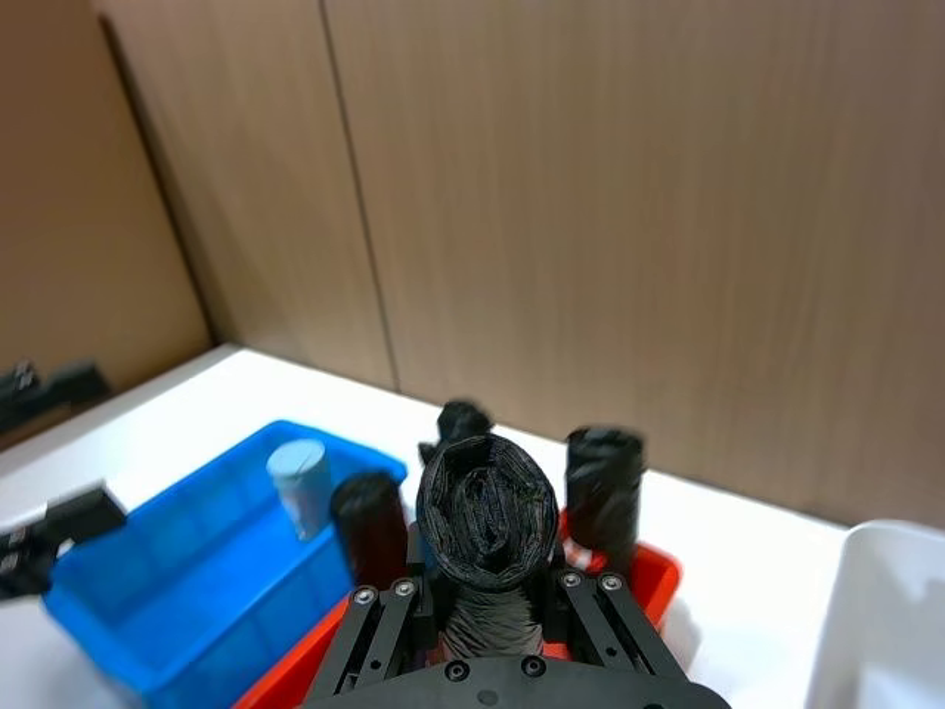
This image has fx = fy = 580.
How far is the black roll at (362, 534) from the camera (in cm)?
32.1
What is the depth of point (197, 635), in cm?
45.0
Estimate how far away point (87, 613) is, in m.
0.389
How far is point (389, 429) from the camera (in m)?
0.680
